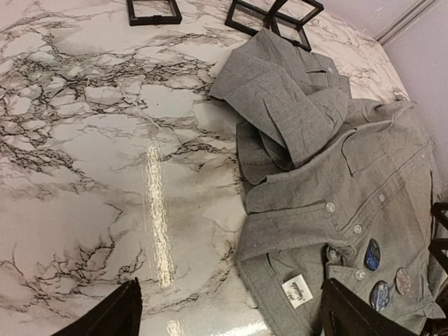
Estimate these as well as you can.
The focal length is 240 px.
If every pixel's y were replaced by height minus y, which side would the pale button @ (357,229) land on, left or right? right
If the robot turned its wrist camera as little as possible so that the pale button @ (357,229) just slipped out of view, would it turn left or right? left
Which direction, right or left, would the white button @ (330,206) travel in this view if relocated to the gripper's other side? left
